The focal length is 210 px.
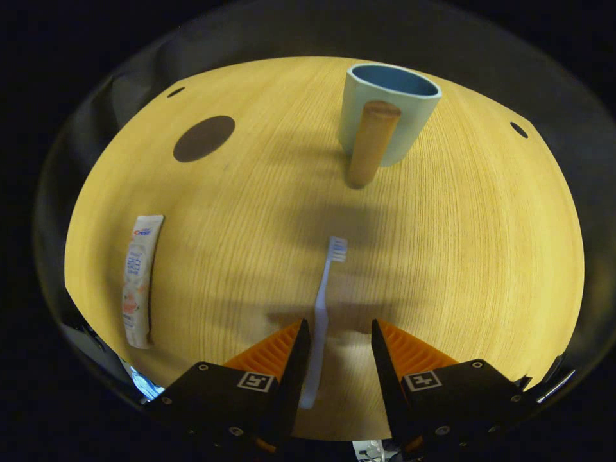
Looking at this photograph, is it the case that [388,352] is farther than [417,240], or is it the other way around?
[417,240]

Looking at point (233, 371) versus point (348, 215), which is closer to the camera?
point (233, 371)

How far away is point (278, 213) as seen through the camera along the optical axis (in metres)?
0.17

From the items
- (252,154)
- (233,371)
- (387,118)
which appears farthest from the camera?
(252,154)

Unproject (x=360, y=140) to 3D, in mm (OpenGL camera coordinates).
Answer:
(35, 73, -129)

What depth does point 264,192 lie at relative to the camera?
183 millimetres

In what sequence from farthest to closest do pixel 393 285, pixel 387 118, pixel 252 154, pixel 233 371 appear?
pixel 252 154 → pixel 393 285 → pixel 387 118 → pixel 233 371

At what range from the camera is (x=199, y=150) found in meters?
0.21

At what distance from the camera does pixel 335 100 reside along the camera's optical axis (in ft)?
0.77

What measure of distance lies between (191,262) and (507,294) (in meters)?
0.32

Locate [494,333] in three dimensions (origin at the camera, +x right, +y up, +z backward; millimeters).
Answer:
(181, -118, -114)

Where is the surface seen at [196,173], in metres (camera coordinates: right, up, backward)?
(-0.129, 0.073, -0.201)

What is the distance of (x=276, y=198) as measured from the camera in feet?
0.59

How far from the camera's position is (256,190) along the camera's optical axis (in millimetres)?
185

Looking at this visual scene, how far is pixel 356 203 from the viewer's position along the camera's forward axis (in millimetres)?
173

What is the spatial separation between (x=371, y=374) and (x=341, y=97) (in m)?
0.37

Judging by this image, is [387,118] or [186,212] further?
[186,212]

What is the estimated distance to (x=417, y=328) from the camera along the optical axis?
13.1cm

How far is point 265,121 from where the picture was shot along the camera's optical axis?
223mm

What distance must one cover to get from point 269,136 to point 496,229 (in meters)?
0.28

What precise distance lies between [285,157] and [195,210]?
0.355 feet

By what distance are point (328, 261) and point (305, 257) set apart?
1.9cm

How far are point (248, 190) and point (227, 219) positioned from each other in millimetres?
37
